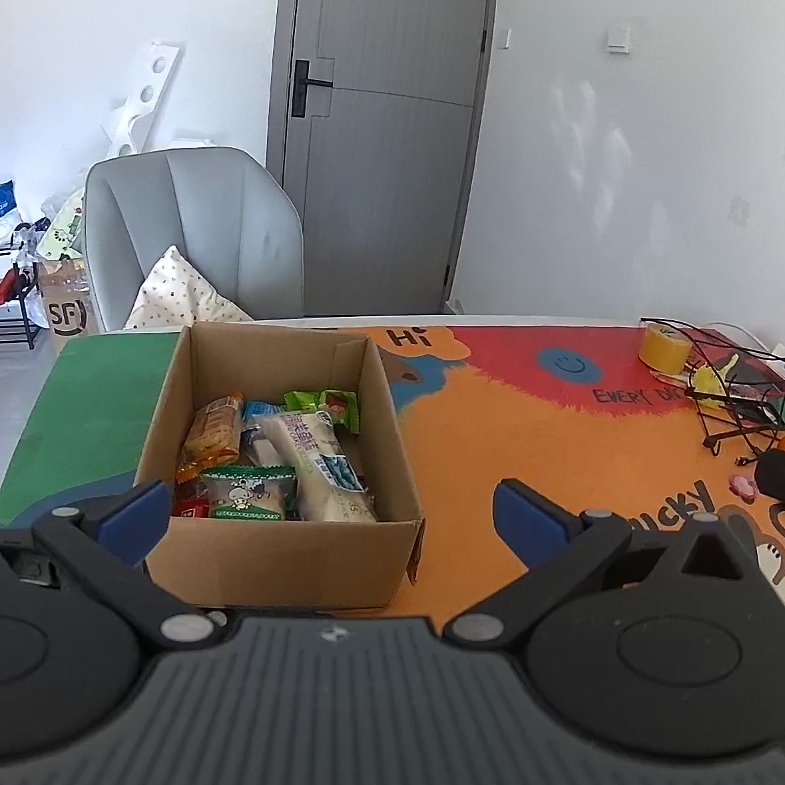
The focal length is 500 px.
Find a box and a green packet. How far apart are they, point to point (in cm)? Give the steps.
Box: pixel (208, 560), depth ≈ 24.0 cm
Green packet: pixel (238, 491), depth ≈ 29.6 cm
Difference across the image ≈ 2.5 cm
Depth difference = 29.6 - 24.0 = 5.6 cm
Straight-line distance = √(difference across the image² + depth difference²) = √(2.5² + 5.6²) = 6.1 cm
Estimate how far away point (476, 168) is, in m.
1.885
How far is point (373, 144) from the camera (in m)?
1.822
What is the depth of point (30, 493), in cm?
33.8
